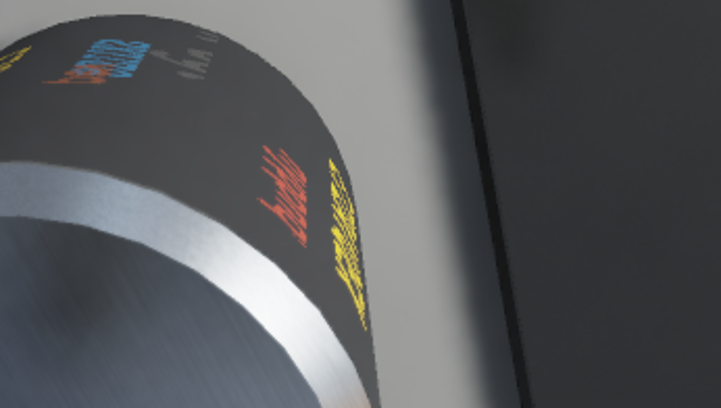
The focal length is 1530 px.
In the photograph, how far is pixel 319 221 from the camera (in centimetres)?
18.3

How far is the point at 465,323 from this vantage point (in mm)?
263

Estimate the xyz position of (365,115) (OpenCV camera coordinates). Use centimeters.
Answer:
(0.1, -1.5, 25.3)

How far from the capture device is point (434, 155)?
25.5cm

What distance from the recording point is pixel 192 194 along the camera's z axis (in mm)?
151

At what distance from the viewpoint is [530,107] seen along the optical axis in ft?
0.805

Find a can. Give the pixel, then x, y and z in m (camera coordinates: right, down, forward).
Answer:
(59, 379), at (-0.029, 0.017, 0.147)

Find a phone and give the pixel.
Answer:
(701, 165)

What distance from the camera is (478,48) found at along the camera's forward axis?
0.243 m

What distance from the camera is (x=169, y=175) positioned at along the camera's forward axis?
0.503ft

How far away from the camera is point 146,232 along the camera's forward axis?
14.4cm
